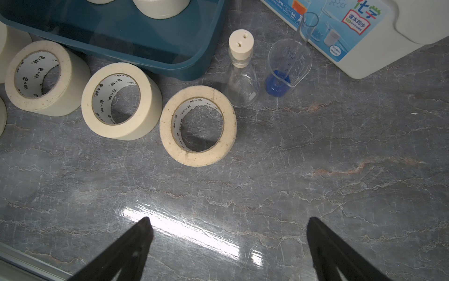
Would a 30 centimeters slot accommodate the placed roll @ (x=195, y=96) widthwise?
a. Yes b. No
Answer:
a
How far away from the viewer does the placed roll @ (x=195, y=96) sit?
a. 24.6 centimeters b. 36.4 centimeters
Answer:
a
